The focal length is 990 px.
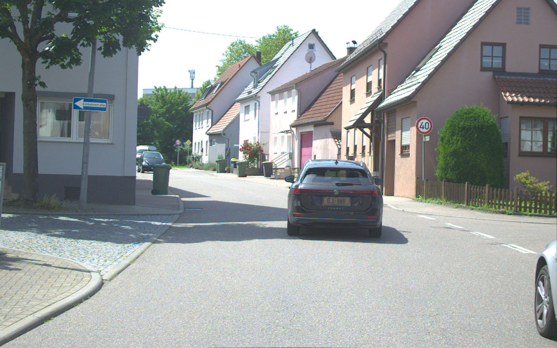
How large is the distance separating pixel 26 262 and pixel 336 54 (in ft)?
199

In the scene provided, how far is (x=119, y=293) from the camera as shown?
11.6 metres

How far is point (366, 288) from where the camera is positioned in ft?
38.5

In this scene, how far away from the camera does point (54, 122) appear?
25.6 metres

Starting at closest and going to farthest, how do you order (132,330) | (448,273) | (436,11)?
(132,330) < (448,273) < (436,11)

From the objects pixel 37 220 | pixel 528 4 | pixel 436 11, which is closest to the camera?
pixel 37 220

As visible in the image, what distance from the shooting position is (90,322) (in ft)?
30.9

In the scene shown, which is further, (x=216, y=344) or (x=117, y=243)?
(x=117, y=243)

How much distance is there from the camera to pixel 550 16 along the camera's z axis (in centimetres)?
3494

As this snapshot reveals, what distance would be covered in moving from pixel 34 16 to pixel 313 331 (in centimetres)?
1416

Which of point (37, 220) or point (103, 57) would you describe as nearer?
point (37, 220)

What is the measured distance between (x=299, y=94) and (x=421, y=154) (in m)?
29.4

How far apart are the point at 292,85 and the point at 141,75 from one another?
41.2 m

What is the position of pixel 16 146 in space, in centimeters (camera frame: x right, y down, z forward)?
(-667, -62, 2544)

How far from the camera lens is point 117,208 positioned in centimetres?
2420

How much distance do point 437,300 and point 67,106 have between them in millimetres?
16644

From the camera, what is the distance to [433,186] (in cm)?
3343

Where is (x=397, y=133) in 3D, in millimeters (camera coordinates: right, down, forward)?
(4771, -1452, 39295)

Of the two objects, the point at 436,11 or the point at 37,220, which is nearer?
the point at 37,220

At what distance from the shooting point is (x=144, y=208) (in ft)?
81.6

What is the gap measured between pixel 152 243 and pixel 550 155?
20056 mm

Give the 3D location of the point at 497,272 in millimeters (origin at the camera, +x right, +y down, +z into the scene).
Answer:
(3119, 1423, 14010)

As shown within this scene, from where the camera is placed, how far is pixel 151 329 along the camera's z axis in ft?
30.0
